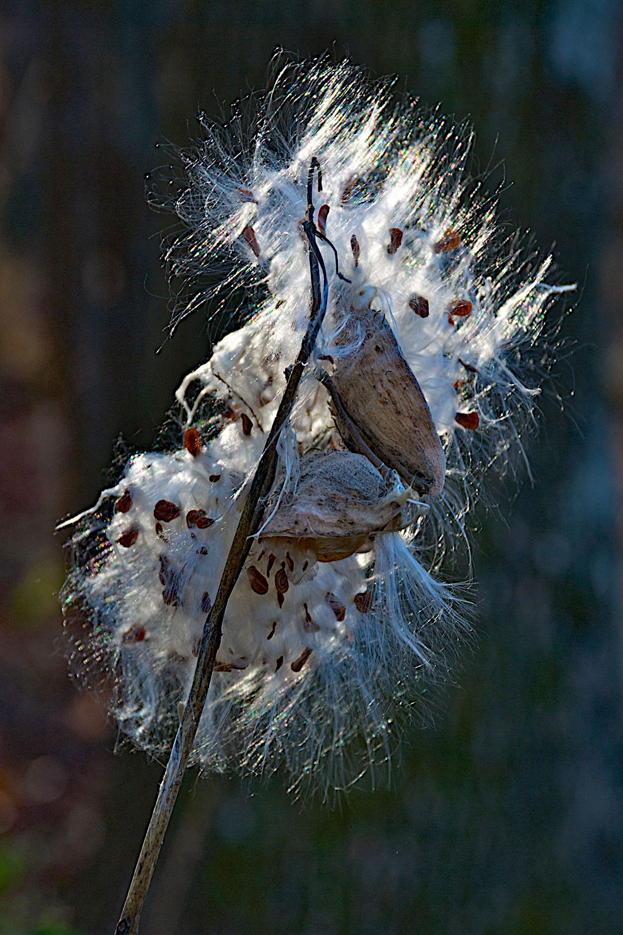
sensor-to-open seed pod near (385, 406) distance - 53.4 centimetres
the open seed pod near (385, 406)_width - 3.9 centimetres
